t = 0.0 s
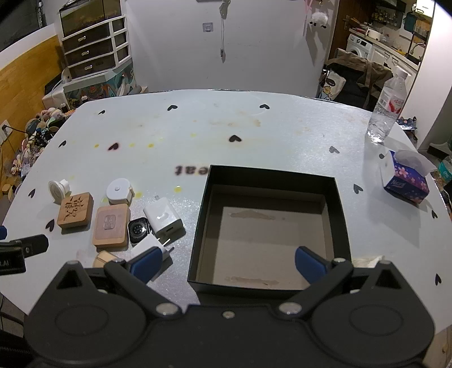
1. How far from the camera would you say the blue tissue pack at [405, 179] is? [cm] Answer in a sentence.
It's about 33 cm away.
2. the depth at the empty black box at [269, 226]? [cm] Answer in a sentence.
That's 32 cm.
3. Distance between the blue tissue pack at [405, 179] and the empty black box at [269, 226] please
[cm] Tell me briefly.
roughly 32 cm
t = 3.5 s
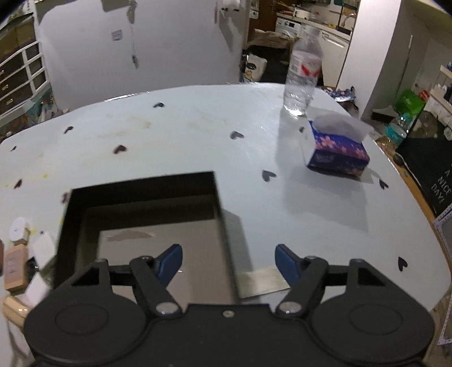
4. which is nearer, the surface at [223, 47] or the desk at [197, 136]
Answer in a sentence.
It's the desk at [197, 136].
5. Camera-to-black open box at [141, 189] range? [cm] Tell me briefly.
Estimated at 24 cm.
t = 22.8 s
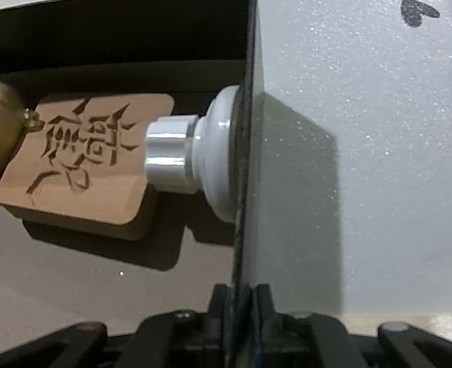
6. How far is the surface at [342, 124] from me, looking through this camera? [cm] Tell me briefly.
20 cm or so.
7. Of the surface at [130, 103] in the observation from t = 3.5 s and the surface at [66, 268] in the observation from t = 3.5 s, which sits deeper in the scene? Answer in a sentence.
The surface at [130, 103] in the observation from t = 3.5 s is further away.
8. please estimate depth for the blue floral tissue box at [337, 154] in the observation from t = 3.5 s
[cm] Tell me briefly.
32 cm.
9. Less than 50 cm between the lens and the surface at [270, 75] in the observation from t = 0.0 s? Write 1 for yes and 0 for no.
0
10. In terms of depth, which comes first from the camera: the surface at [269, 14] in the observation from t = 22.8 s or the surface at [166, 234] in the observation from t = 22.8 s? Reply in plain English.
The surface at [166, 234] in the observation from t = 22.8 s, it seems.
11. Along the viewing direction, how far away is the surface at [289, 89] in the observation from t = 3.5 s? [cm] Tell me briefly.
44 cm or so.
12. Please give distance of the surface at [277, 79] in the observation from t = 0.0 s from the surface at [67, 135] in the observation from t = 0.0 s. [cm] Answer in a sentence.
It comes to 109 cm.
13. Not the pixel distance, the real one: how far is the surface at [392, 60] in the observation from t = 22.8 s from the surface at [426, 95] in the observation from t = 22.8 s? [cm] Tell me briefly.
Estimated: 3 cm.
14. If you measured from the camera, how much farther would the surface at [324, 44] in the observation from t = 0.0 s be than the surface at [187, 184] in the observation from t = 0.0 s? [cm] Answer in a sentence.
The surface at [324, 44] in the observation from t = 0.0 s is farther by 48 cm.
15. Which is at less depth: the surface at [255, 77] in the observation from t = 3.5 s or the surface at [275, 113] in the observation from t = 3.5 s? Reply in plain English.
Should be the surface at [275, 113] in the observation from t = 3.5 s.
